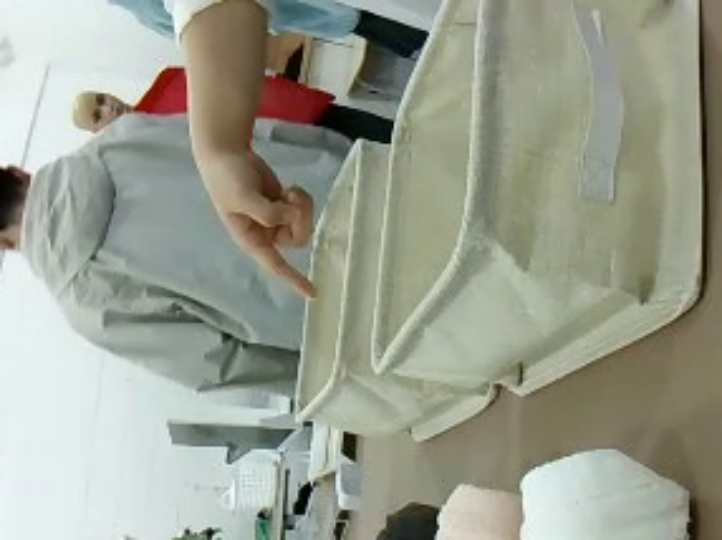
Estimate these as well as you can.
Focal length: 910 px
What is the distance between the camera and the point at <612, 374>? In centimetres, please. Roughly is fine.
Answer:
Depth: 55 centimetres.
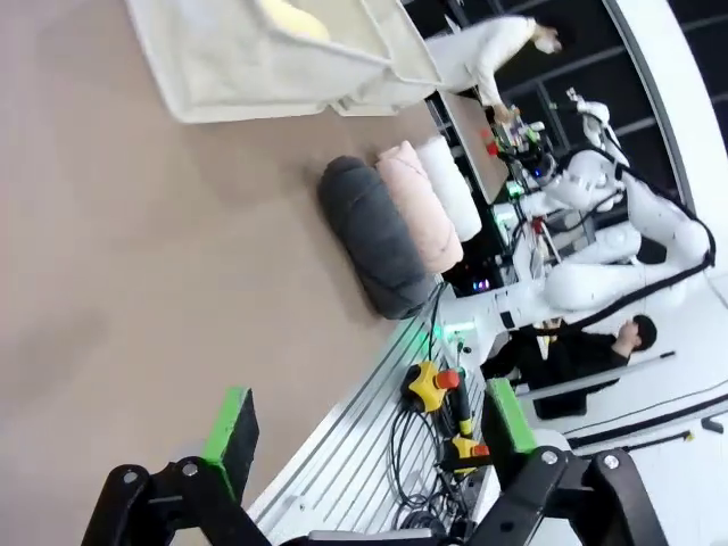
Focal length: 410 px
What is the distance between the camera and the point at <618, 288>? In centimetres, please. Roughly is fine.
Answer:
Depth: 82 centimetres.
